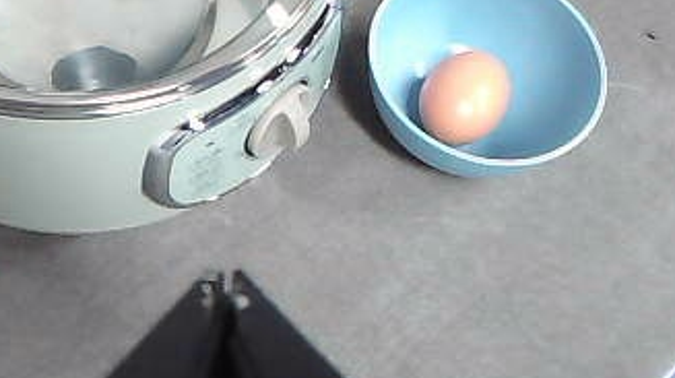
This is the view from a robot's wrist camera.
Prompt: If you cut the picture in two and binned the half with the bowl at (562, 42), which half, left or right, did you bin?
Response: right

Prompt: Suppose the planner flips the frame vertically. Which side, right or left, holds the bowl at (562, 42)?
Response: right

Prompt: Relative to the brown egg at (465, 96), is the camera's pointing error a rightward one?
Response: no

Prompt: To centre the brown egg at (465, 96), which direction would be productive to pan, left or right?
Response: right

